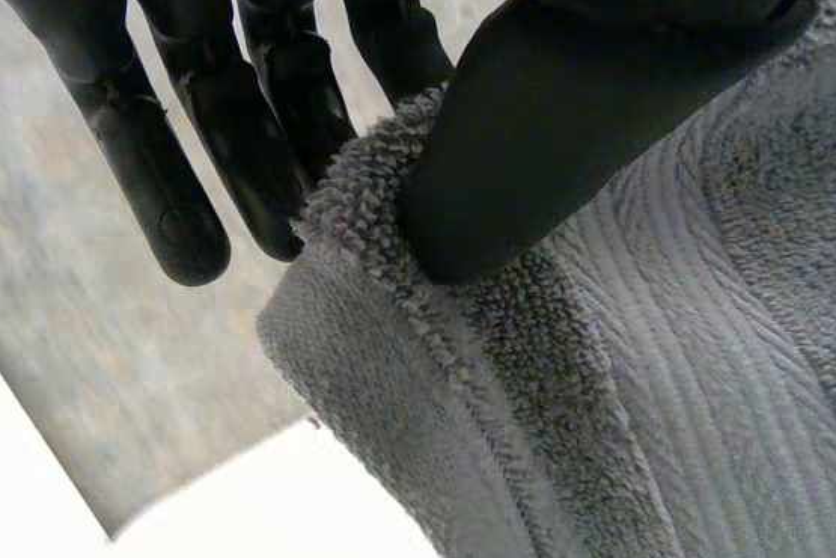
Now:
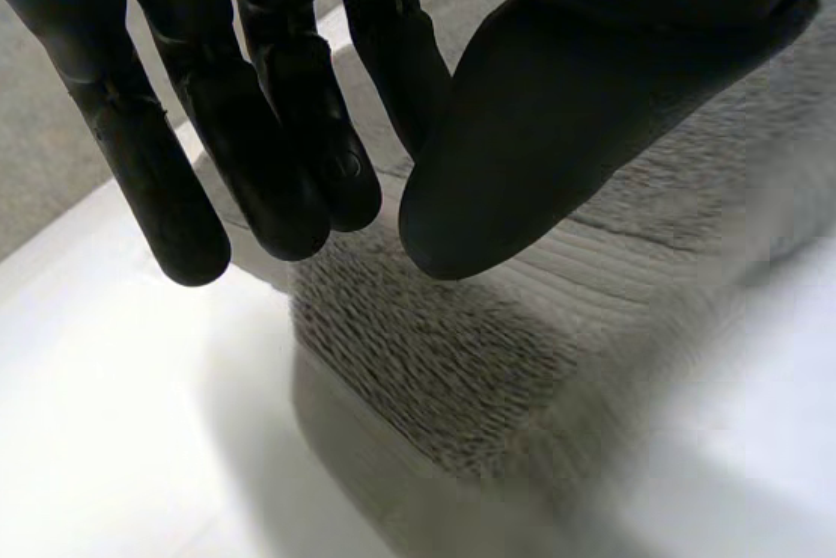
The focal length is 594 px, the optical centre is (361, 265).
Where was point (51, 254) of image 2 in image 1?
[274, 486]
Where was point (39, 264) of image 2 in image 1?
[263, 494]
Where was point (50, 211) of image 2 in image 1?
[273, 427]
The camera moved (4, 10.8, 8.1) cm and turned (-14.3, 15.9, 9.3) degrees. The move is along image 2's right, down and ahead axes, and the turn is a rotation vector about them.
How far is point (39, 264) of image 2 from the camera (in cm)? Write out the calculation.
In image 1: (263, 494)
Lens distortion: small
With the camera's turn undone = (263, 494) rotated by (14.3, -15.9, -9.3) degrees = (122, 373)
Shift in y = 373 - 264 = 109 px
Pixels from centre = 373 - 265 = 108 px
Depth = (focal length * move down - pixels from centre * move ahead) / shift = (594 * 10.8 - 108 * 8.1) / 109 = (6415.2 - 874.8) / 109 = 5540.4 / 109 = 50.8 cm
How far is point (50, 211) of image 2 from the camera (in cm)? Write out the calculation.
In image 1: (273, 427)
Lens distortion: small
With the camera's turn undone = (273, 427) rotated by (14.3, -15.9, -9.3) degrees = (117, 307)
Shift in y = 307 - 211 = 96 px
Pixels from centre = 307 - 265 = 42 px
Depth = (focal length * move down - pixels from centre * move ahead) / shift = (594 * 10.8 - 42 * 8.1) / 96 = (6415.2 - 340.2) / 96 = 6075 / 96 = 63.3 cm
